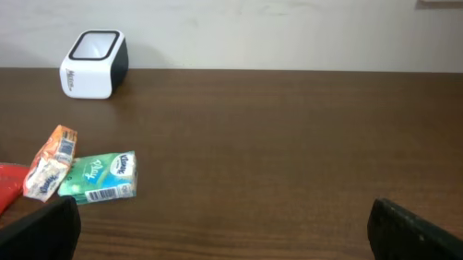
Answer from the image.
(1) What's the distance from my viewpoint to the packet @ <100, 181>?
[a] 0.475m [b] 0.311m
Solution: b
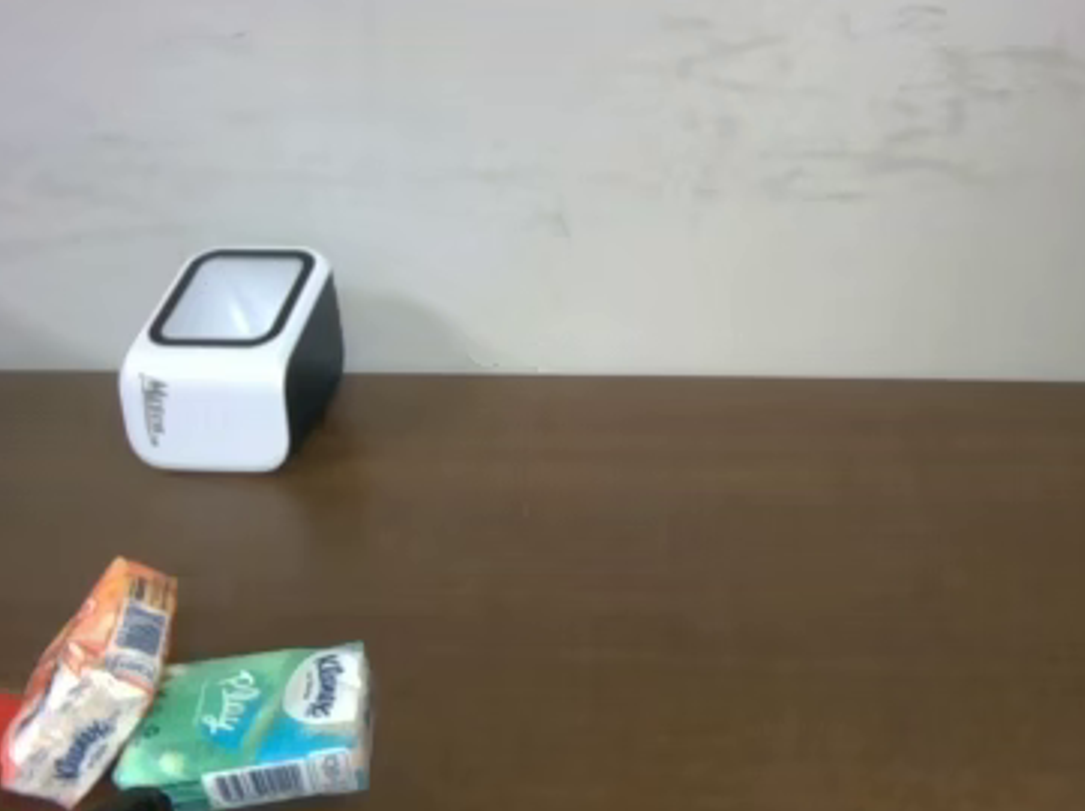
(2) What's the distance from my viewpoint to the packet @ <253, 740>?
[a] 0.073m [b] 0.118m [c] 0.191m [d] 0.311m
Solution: d
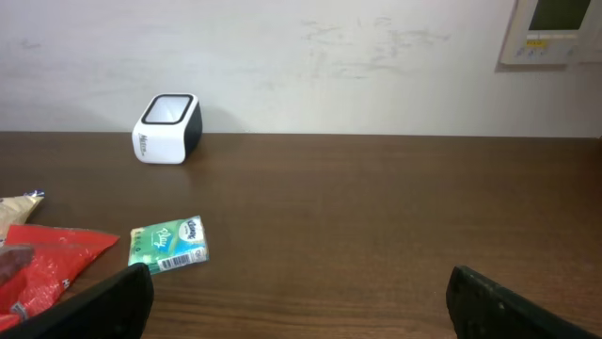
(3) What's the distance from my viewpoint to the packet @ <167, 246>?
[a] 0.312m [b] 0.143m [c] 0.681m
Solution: a
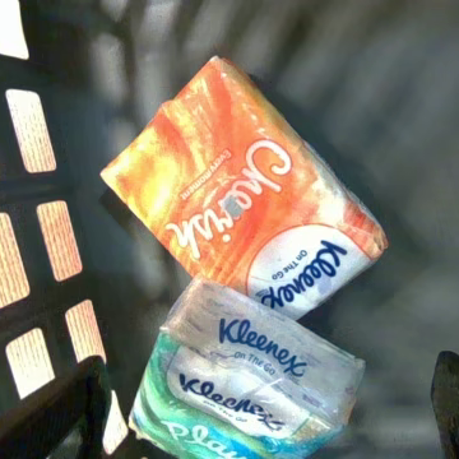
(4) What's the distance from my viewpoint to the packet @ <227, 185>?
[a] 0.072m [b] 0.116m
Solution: b
